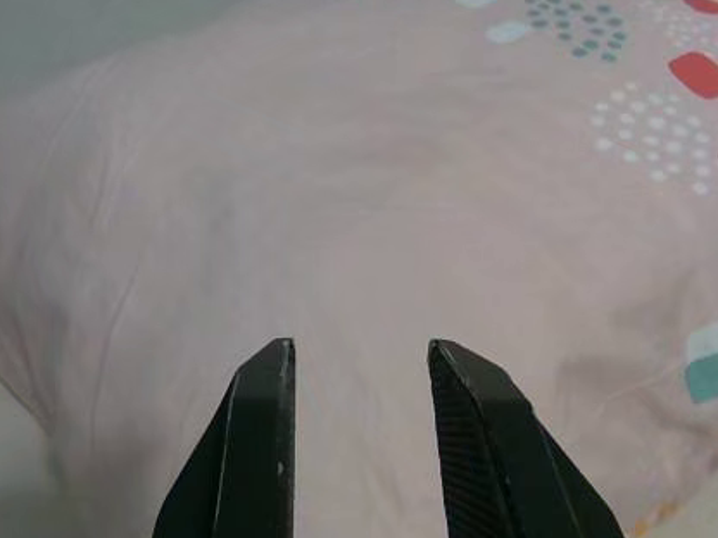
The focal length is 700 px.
<question>How much more distant than the point at column 477, row 457 is the point at column 35, row 102?</question>
<answer>26.4cm</answer>
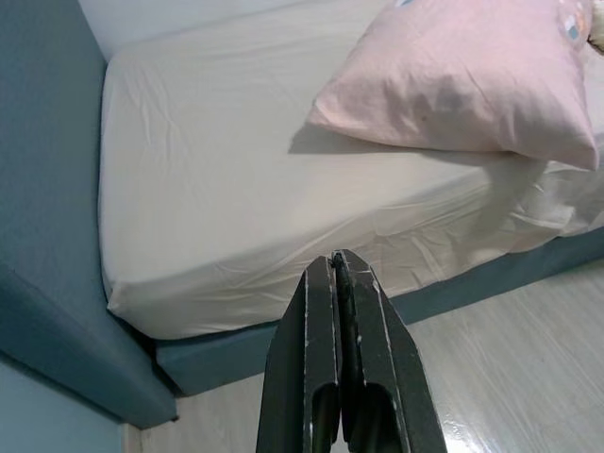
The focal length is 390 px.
<question>How much more distant than the point at column 573, row 74 is the point at column 169, row 394?</question>
<answer>24.0cm</answer>
